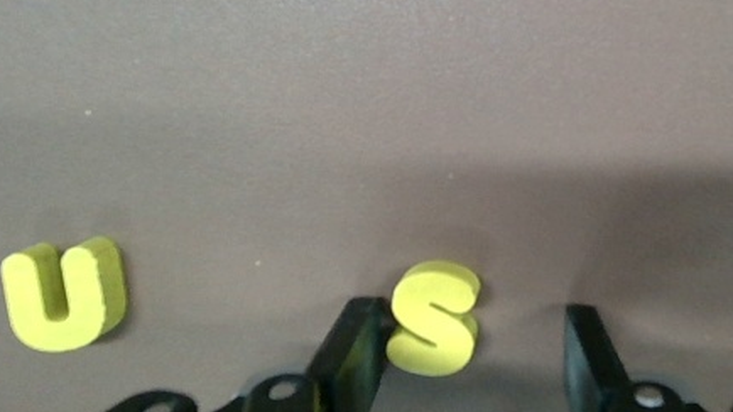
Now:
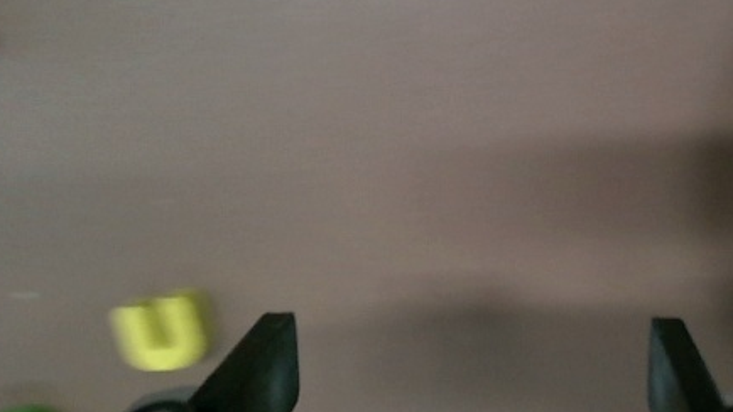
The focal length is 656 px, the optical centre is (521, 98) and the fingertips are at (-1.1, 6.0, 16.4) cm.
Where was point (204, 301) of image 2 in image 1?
[125, 263]
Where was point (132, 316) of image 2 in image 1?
[33, 270]
